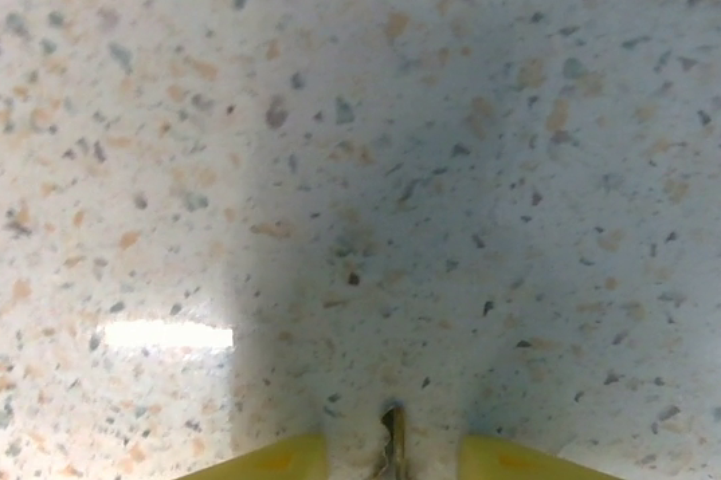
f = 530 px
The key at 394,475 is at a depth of 0.09 m.
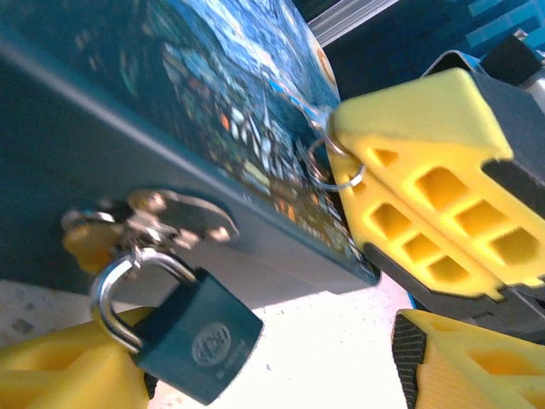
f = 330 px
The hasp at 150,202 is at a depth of 0.06 m.
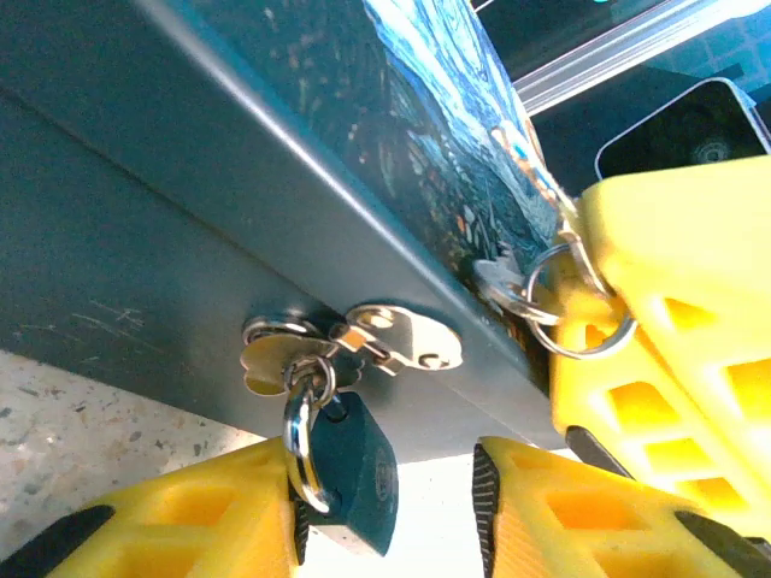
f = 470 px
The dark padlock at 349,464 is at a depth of 0.08 m.
